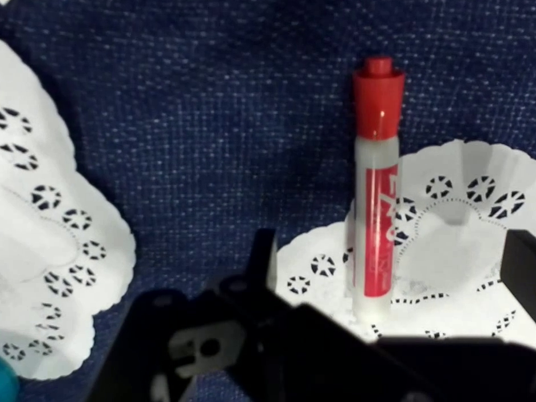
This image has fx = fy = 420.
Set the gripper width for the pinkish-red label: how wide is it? about 0.4 inches
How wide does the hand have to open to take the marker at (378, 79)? about 0.6 inches
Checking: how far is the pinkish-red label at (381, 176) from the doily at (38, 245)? about 5.9 inches
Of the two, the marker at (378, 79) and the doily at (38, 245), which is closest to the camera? the marker
